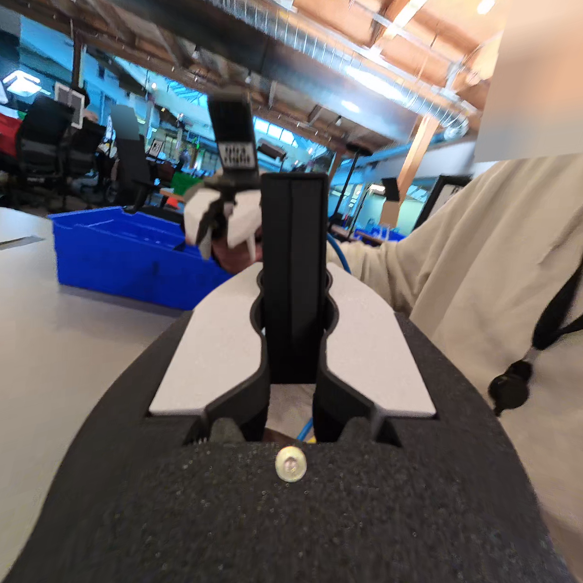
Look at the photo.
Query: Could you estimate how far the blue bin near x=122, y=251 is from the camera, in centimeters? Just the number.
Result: 38.3
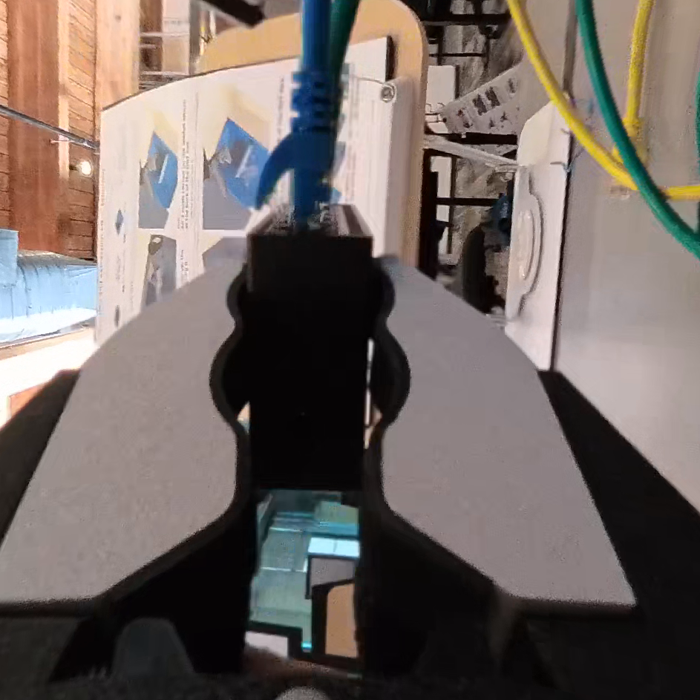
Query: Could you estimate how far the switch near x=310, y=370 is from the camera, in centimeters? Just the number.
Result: 11.6
